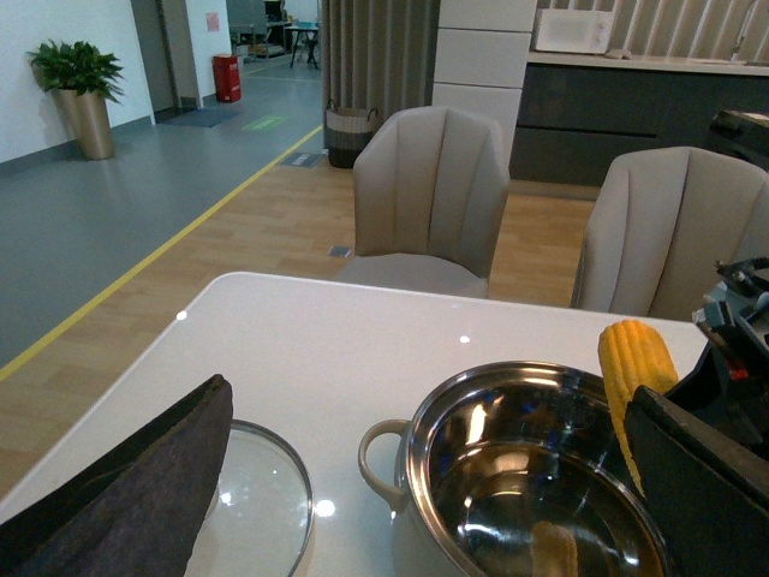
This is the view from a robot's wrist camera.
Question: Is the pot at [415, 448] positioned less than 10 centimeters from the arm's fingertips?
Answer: Nope

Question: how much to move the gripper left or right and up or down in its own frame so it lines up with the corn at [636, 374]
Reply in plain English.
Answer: Move 14.1 centimeters right and 11.2 centimeters down.

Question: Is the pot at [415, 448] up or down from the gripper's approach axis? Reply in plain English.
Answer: It's down.

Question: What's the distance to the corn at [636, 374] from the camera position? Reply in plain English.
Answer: Depth: 28.2 centimeters.

